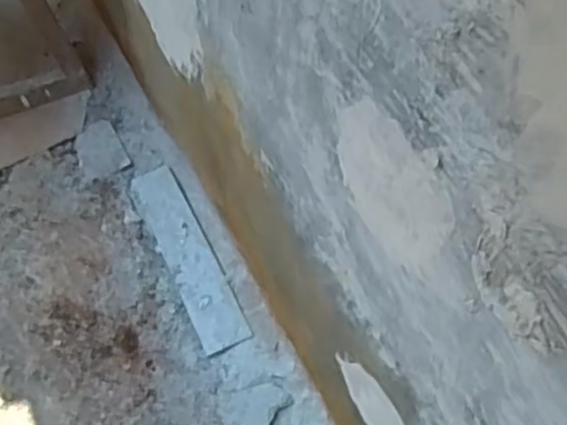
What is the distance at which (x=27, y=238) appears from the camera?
1.658m

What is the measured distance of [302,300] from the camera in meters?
1.282

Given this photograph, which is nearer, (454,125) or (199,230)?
(454,125)

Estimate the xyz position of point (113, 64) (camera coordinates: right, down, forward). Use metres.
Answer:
(-0.450, -0.391, 1.867)

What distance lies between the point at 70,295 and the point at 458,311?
1113 mm

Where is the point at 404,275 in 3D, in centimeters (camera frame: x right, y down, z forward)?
(14.0, 7.3, 80.9)

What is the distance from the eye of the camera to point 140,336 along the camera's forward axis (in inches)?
61.17

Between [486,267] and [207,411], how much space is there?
98.5 cm

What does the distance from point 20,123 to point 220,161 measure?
696 mm

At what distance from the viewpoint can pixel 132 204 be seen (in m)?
1.696

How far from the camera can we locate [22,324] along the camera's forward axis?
157.8cm

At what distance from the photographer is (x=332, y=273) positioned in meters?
1.038

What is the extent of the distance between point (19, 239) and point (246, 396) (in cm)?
65.8

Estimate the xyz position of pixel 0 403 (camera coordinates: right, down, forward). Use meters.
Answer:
(-0.606, 0.410, 1.493)

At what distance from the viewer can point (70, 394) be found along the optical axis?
1489 millimetres

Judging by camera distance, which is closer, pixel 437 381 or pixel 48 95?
pixel 437 381

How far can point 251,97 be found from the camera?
1.073 meters

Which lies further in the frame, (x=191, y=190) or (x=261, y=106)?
(x=191, y=190)

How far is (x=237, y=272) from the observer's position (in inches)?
64.17

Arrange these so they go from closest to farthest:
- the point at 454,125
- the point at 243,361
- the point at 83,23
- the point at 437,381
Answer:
the point at 454,125 < the point at 437,381 < the point at 243,361 < the point at 83,23

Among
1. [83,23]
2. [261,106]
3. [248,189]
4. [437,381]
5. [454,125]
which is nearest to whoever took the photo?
[454,125]

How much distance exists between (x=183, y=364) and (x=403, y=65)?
3.483 feet

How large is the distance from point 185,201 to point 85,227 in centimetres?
24.5
